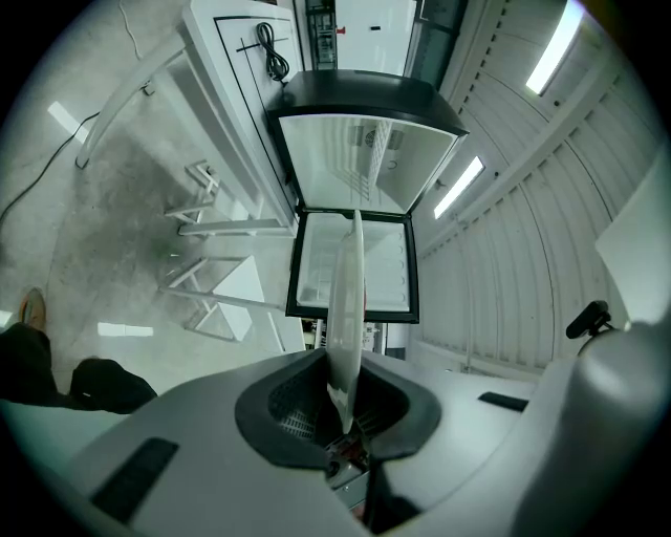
Q: If I'm looking through this camera, how far away is pixel <401, 366> in meters?
A: approx. 0.075 m
Q: If I'm looking through this camera, how far away is pixel <437, 279> in meters?
A: approx. 2.759 m
Q: If I'm looking through this camera, how far away is pixel <207, 263> in meters?
A: approx. 0.931 m
Q: If I'm looking through this camera, how far away is pixel <332, 233> in meters?
A: approx. 0.586 m
Q: If I'm looking through this camera, how far away is pixel <427, 265> in meters?
A: approx. 3.203 m
Q: If I'm looking through this camera, how far away is pixel <323, 130> in meters?
A: approx. 0.466 m
Q: Along the viewing direction, how far away is pixel <433, 246> in meters?
A: approx. 2.867 m
Q: Measure how far pixel <401, 366> and pixel <323, 130> are from each other. I need it in meters.
A: approx. 0.681 m
